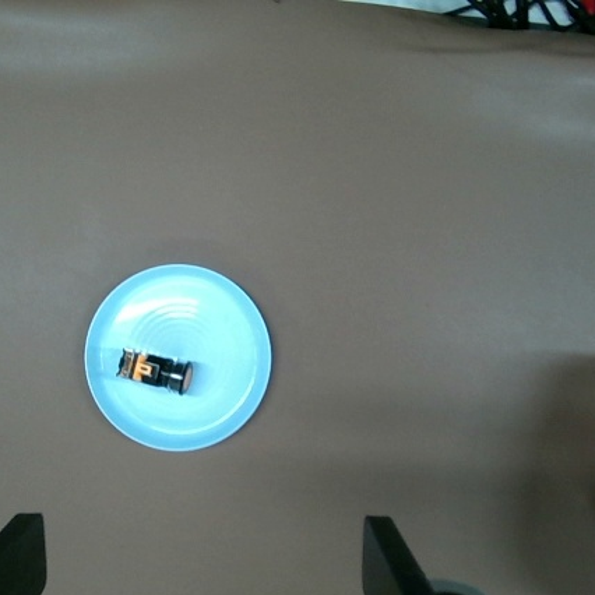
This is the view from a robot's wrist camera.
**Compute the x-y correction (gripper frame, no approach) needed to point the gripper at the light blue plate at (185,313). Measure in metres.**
left: 0.04, up: 0.06

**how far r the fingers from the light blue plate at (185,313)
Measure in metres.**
0.40

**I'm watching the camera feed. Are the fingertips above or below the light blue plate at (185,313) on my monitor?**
below

